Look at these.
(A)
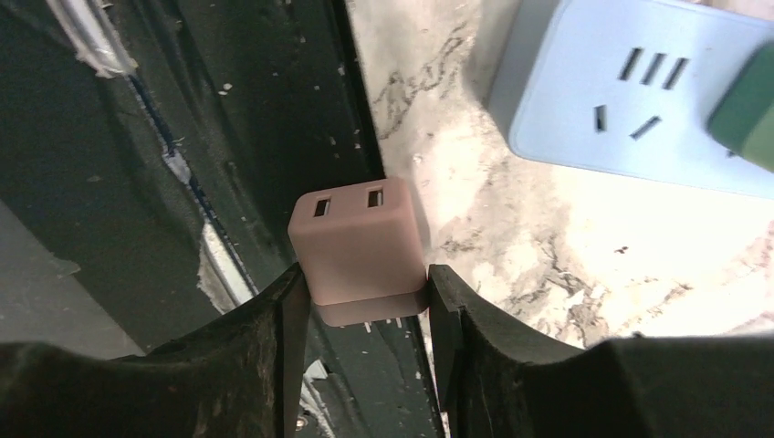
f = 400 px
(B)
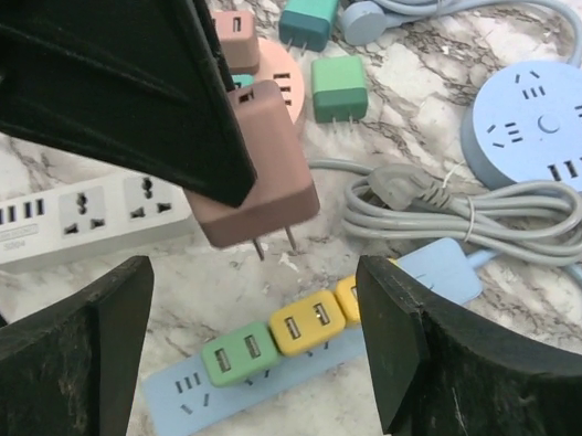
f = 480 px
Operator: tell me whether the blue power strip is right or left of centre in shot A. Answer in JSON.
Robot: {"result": "right"}
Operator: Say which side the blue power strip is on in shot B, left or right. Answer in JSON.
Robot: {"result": "left"}
